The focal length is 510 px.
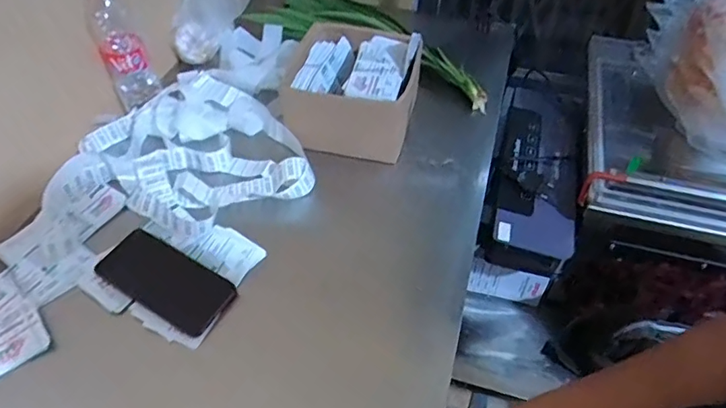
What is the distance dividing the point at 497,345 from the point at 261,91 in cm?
58.5

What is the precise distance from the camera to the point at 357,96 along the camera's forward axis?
2.301ft

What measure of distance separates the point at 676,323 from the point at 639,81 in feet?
1.280

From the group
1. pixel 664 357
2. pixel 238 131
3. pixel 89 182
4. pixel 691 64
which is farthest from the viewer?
pixel 238 131

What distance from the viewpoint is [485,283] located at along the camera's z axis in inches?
31.87

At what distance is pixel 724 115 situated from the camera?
0.563 meters

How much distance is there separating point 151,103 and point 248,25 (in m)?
0.284

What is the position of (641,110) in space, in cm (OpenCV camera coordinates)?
(40.4, -13.5, 73.6)

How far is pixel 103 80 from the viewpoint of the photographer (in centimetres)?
76.5

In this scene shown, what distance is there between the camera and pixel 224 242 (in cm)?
64.4

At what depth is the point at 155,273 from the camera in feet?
2.031

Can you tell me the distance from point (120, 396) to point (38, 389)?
85mm

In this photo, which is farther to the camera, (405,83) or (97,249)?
(405,83)

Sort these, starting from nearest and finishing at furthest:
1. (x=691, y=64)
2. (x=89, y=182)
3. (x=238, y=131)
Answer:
(x=691, y=64)
(x=89, y=182)
(x=238, y=131)

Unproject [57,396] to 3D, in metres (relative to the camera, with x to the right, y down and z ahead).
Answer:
(-0.338, 0.213, 0.561)

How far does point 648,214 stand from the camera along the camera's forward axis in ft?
2.065

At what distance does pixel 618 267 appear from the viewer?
2.335 ft

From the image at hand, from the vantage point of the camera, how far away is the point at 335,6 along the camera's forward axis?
1.053m

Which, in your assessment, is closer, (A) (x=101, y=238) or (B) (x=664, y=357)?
(B) (x=664, y=357)

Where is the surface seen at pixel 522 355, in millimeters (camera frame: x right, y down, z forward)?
(258, 245, 824)

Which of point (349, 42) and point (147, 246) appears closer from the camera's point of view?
point (147, 246)

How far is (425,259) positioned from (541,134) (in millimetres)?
273

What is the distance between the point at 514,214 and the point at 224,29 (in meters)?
0.613
